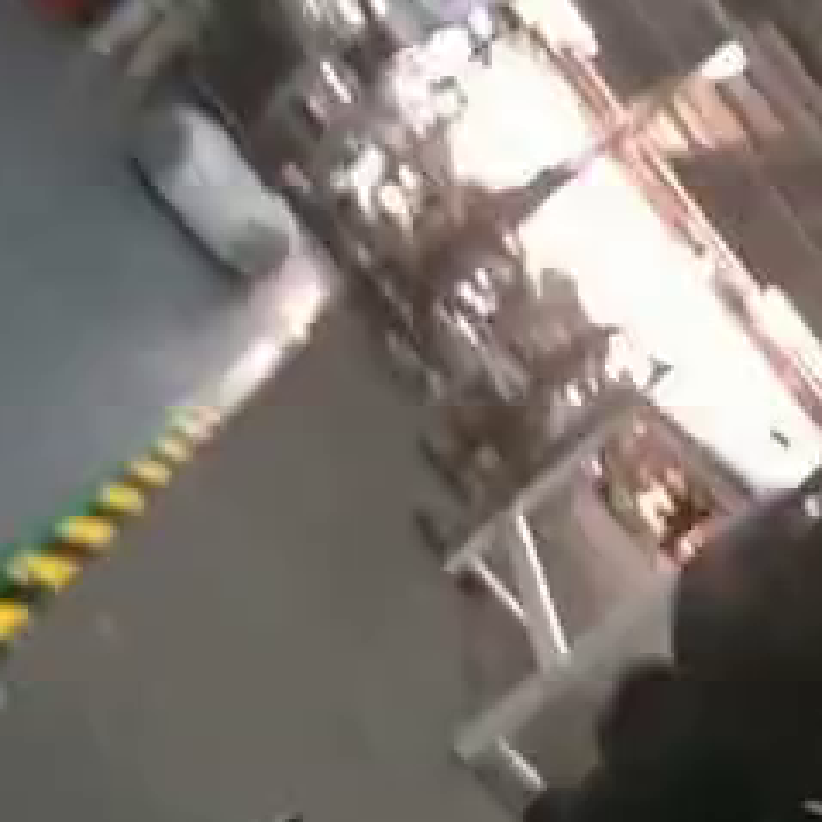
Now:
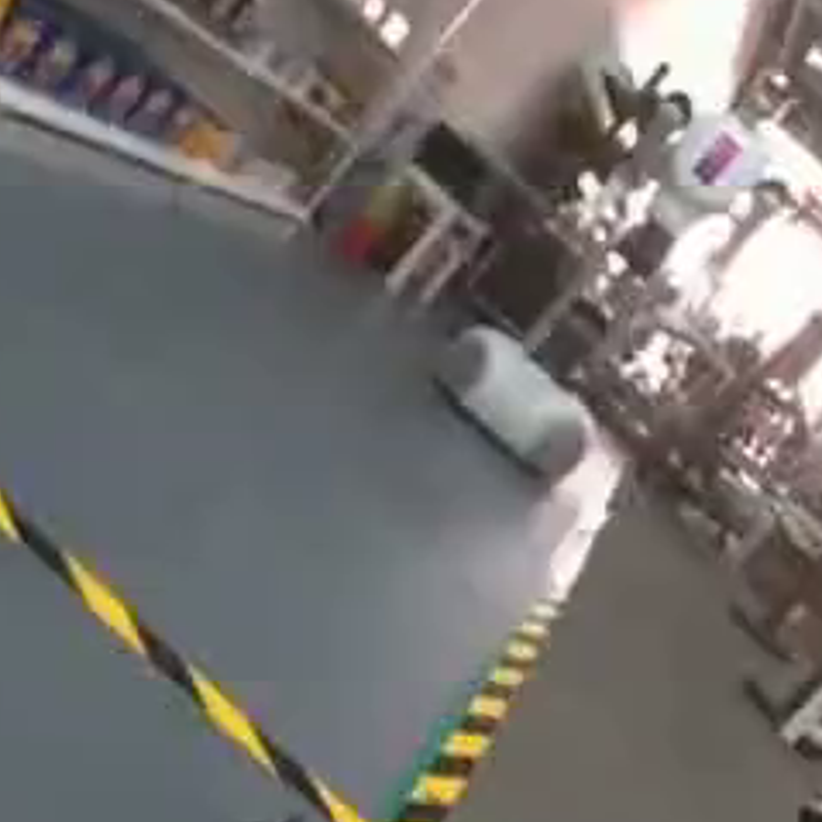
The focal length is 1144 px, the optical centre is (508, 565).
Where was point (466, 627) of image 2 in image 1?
[110, 418]
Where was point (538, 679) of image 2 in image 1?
[187, 480]
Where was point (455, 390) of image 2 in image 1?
[150, 172]
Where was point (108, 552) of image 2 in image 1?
out of view
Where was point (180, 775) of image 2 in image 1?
out of view
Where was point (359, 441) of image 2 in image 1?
[24, 205]
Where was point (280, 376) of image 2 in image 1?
out of view
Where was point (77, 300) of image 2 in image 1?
out of view
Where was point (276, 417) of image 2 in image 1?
out of view
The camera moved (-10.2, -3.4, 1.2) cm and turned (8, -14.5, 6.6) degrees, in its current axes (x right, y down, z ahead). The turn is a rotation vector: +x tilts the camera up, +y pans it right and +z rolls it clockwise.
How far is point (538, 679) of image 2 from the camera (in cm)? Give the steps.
Match in image 1: (187, 480)
Lens distortion: small
Corrected for the turn = (187, 480) rotated by (-8, 14.5, -6.6) degrees = (486, 660)
Disparity in x = 486 - 538 = -52 px
Pixels from centre = 486 - 508 = -22 px
Depth = (focal length * move right - pixels from centre * move ahead) / disparity = (1144 * (-10.2) - (-22) * 1.2) / (-52) = (-11668.8 - (-26.4)) / (-52) = -11642.4 / (-52) = 223.9 cm
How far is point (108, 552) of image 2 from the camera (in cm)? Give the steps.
Match in image 1: out of view, so can't triangulate
Depth: about 138.5 cm
